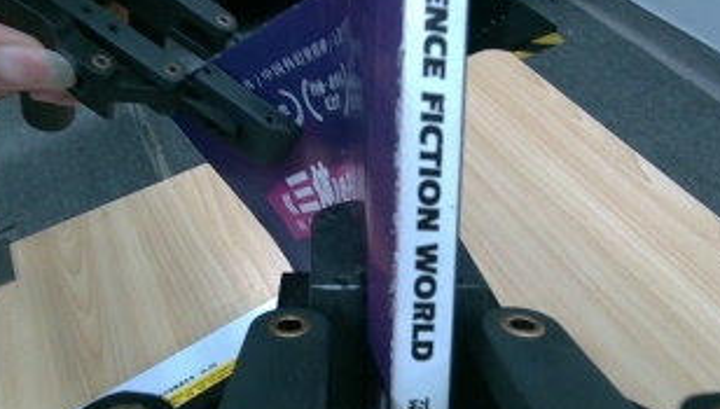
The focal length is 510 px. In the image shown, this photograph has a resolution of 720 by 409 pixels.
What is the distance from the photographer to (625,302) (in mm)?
374

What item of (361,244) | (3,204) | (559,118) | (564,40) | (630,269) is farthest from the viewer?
(564,40)

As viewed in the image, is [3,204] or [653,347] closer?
[653,347]

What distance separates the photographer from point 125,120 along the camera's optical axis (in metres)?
1.383

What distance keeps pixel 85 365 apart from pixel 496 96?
1.402ft

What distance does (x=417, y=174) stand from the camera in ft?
0.201

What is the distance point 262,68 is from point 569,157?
0.354m

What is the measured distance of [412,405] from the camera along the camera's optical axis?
65 mm

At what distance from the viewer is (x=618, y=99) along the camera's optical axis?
138.5cm

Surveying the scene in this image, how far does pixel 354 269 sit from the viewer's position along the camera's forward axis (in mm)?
85

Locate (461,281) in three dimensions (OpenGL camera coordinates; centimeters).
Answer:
(1.6, -1.2, -8.0)

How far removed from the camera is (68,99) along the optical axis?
195 millimetres

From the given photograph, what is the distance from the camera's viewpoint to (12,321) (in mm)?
364

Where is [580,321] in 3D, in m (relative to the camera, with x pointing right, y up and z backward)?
(0.156, -0.083, -0.366)

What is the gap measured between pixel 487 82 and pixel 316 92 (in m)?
0.381

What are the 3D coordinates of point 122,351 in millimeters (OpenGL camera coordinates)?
(-170, -106, -351)

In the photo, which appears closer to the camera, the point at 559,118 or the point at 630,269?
the point at 630,269

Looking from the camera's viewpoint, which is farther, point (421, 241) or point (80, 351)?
point (80, 351)

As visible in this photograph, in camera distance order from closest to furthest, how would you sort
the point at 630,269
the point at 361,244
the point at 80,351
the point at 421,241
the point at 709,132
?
the point at 421,241, the point at 361,244, the point at 80,351, the point at 630,269, the point at 709,132

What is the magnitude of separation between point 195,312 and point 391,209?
0.341m

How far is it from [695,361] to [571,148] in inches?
7.79

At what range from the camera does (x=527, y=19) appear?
159.8cm

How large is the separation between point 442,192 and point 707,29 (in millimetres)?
1658
